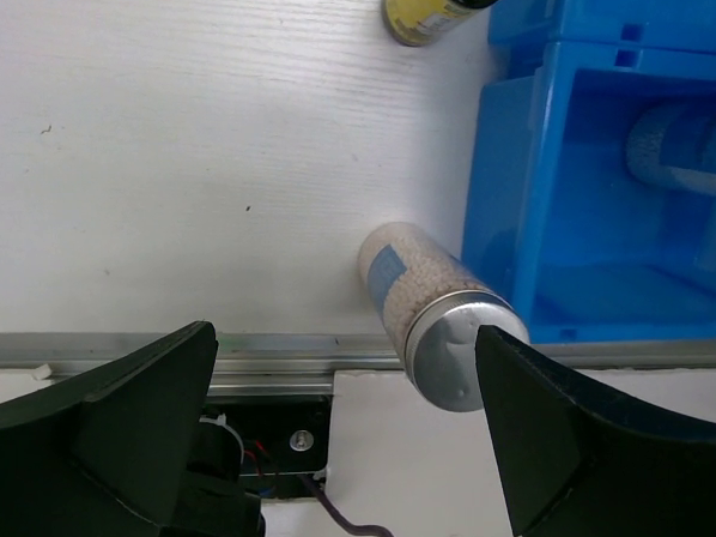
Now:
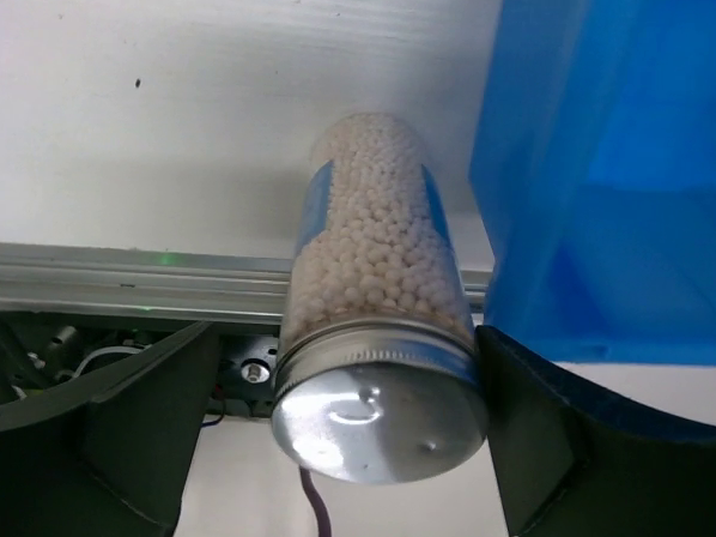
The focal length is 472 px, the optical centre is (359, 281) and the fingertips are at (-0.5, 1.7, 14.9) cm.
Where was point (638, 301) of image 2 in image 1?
[587, 310]
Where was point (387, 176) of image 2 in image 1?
[429, 246]
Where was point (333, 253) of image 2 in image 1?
[421, 276]
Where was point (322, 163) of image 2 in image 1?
[379, 249]
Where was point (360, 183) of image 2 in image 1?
[418, 250]
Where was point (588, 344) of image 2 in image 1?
[565, 328]
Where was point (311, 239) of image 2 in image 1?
[399, 276]
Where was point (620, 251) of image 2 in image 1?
[570, 291]
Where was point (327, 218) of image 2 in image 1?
[405, 266]
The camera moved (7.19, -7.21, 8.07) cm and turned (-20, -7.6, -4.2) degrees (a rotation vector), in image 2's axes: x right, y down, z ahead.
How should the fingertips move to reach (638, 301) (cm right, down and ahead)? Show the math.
In image 1: (587, 310)
Lens distortion: small
Corrected for the turn = (587, 310) rotated by (20, 7.6, 4.2) degrees = (684, 158)
Shift in y = 158 − 301 = -143 px
Pixels from centre = 158 − 281 = -123 px
Depth = (focal length × move down − pixels from centre × move ahead) / shift = (472 × (-7.21) − (-123) × 8.07) / (-143) = (-3403.12 − (-992.61)) / (-143) = -2410.51 / (-143) = 16.9 cm
Right of the camera = (x − centre x) × depth / focal length = (638 − 359) × 16.9 / 472 = 10.0 cm
Down from the camera = (y − centre y) × depth / focal length = (301 − 281) × 16.9 / 472 = 0.7 cm
Offset = (right, down, depth) − fingertips = (10.0, 0.7, 16.9) − (-0.5, 1.7, 14.9) = (10.5, -1.0, 2.0) cm
Between the fingers? no
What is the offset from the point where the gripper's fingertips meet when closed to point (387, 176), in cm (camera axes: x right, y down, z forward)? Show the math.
In image 1: (429, 246)
Lens distortion: small
Corrected for the turn = (429, 246) rotated by (20, 7.6, 4.2) degrees = (514, 73)
Shift in x = 514 − 387 = 127 px
Pixels from centre = 514 − 359 = 155 px
Depth = (focal length × move right − pixels from centre × move ahead) / shift = (472 × 7.19 − 155 × 8.07) / 127 = (3393.68 − 1250.85) / 127 = 2142.83 / 127 = 16.9 cm
Right of the camera = (x − centre x) × depth / focal length = (387 − 359) × 16.9 / 472 = 1.0 cm
Down from the camera = (y − centre y) × depth / focal length = (176 − 281) × 16.9 / 472 = -3.8 cm
Offset = (right, down, depth) − fingertips = (1.0, -3.8, 16.9) − (-0.5, 1.7, 14.9) = (1.5, -5.5, 2.0) cm
Between the fingers? no
